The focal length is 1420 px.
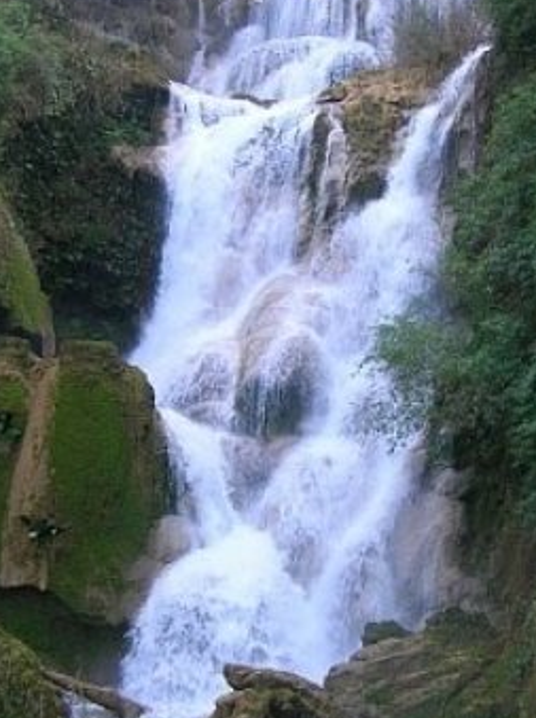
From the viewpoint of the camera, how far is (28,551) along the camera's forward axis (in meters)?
15.9

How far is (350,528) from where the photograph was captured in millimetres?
16634

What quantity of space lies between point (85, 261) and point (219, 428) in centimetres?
439

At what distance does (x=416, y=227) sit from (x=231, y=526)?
223 inches

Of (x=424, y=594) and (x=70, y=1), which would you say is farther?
(x=70, y=1)

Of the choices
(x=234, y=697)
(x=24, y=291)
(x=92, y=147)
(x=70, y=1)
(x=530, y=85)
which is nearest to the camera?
(x=234, y=697)

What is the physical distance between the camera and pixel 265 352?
746 inches

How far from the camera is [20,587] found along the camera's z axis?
15.8 metres

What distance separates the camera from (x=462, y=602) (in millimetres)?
15155

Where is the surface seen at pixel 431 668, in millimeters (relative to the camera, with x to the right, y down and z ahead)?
(1557, 2950, 13430)

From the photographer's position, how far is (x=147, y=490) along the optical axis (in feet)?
54.4

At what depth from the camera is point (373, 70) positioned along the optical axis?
79.7 feet

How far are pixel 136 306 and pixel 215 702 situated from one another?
366 inches

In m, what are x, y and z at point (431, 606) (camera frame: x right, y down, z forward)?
(1.79, 2.71, 15.44)

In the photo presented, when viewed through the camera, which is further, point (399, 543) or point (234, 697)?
point (399, 543)

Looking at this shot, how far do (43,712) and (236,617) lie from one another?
3516 mm

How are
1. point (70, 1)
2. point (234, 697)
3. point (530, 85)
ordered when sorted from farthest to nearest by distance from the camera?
point (70, 1) > point (530, 85) > point (234, 697)

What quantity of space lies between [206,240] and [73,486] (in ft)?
22.1

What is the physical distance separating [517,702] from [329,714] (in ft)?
5.39

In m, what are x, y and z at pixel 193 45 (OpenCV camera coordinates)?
(-1.57, -6.63, 30.67)

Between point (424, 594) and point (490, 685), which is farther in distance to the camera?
point (424, 594)

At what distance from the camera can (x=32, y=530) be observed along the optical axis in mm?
15916

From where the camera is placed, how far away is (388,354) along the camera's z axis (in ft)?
47.9
